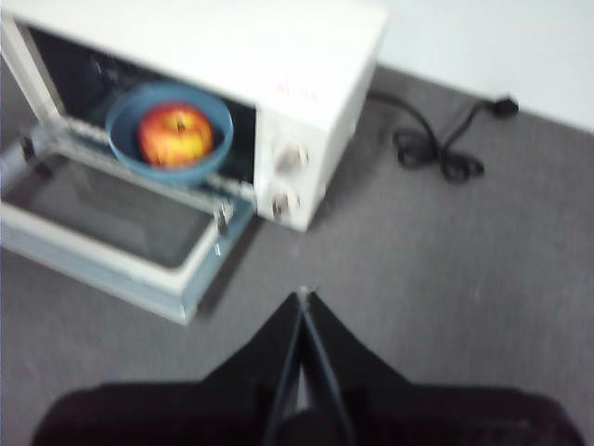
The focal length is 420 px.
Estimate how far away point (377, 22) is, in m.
0.443
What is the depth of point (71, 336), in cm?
42.9
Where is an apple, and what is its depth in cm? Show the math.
Location: (176, 138)
Edges: (175, 102), (175, 166)
Span in pixels = 166 - 102 = 64 px
Actual span ≈ 6.5 cm
Depth = focal length · actual span / span in pixels = 420 · 6.5 / 64 = 42.7 cm
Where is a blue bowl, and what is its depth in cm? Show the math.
Location: (126, 111)
Edges: (108, 112), (228, 152)
Span in pixels = √((228 - 108)² + (152 - 112)²) = 126 px
Actual span ≈ 12.1 cm
Depth = focal length · actual span / span in pixels = 420 · 12.1 / 126 = 40.3 cm
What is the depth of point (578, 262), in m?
0.563
